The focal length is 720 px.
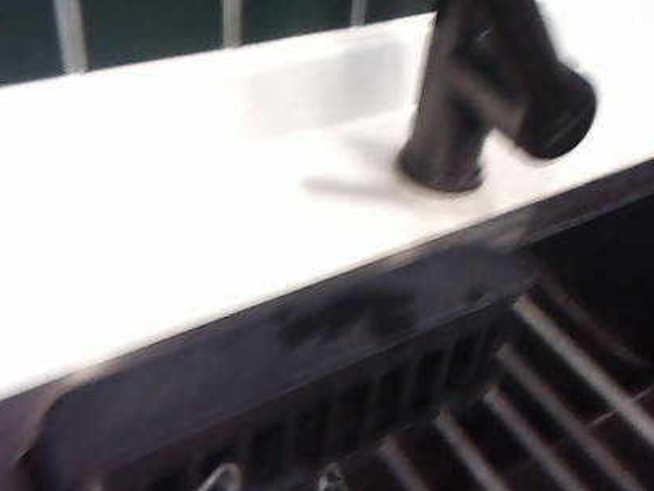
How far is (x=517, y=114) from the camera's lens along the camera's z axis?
0.296 m

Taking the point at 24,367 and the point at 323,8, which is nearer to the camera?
the point at 24,367

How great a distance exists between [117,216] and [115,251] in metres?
0.025

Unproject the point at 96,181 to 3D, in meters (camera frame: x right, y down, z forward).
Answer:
(-0.111, -0.031, 0.355)

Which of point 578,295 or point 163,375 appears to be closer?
point 163,375

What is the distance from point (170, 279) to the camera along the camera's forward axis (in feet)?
1.043

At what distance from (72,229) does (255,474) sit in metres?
0.138

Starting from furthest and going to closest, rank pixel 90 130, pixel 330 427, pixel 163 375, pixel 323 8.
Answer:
pixel 323 8, pixel 90 130, pixel 330 427, pixel 163 375

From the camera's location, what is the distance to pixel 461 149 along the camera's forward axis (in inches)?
14.39

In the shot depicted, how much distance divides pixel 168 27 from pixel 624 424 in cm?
26.5

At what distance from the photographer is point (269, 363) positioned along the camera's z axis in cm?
27.9

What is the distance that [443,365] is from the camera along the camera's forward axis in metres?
0.328

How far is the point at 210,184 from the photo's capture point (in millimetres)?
371

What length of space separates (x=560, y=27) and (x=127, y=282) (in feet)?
1.129

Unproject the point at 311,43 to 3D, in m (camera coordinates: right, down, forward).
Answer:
(-0.009, -0.108, 0.385)

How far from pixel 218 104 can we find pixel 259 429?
0.553 ft

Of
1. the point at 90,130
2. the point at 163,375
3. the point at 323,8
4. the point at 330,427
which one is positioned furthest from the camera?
the point at 323,8

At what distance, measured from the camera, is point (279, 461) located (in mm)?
303

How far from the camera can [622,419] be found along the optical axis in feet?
0.948

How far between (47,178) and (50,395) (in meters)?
0.118

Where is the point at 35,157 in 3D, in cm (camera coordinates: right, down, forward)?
(-13.1, -4.0, 33.2)

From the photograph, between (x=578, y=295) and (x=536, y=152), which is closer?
(x=536, y=152)

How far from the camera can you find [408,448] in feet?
1.122
